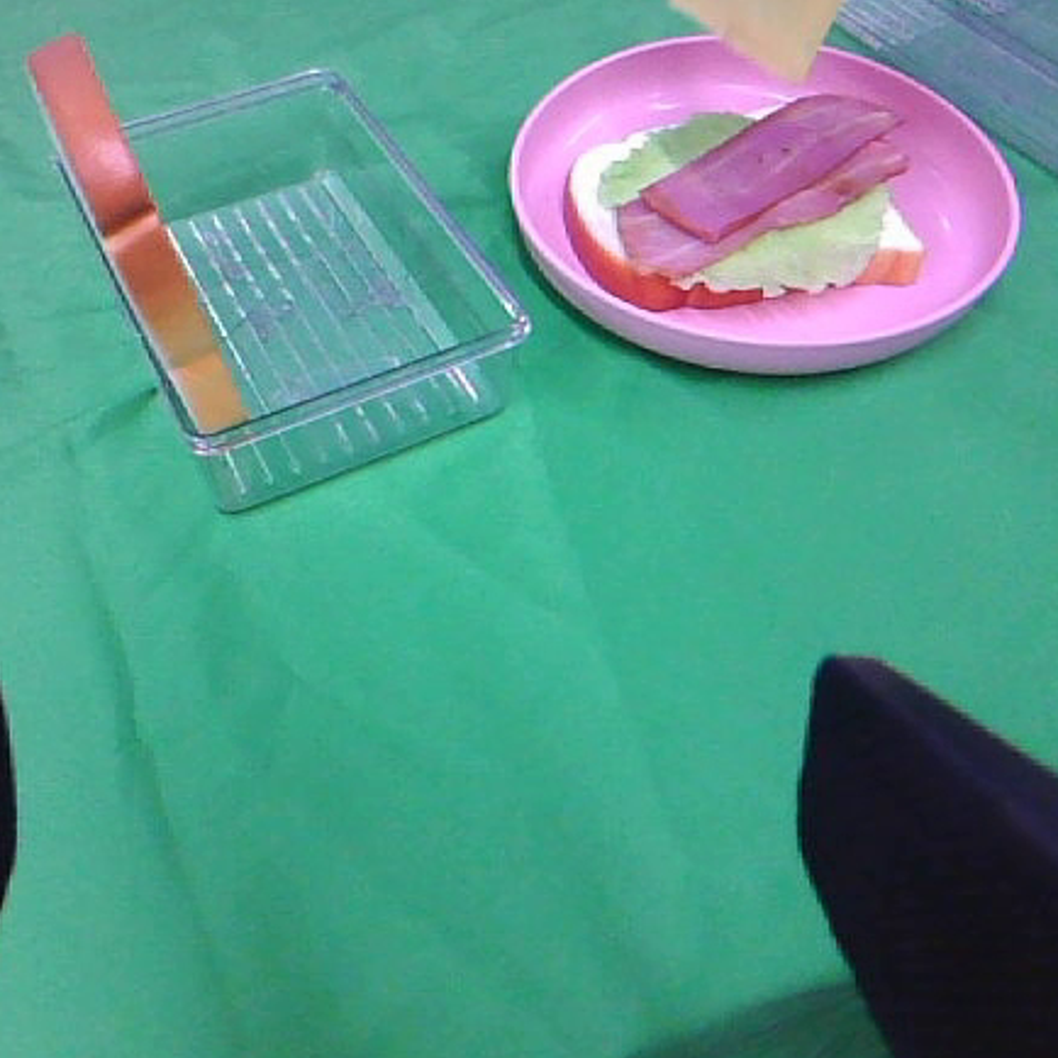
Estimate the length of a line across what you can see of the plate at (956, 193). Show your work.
Physical span ~ 20.7 cm
Opposite edges: (511, 183), (1018, 233)
Span in the image = sqrt((1018 - 511)**2 + (233 - 183)**2) = 509 px
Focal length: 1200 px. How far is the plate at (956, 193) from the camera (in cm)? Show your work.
Distance = focal length * physical span / span in the image = 1200 * 20.7 / 509 = 48.8 cm
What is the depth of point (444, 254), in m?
0.487
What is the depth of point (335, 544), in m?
0.436
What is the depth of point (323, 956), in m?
0.343
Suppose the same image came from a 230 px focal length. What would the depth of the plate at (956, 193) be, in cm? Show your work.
Distance = focal length * physical span / span in the image = 230 * 20.7 / 509 = 9.4 cm
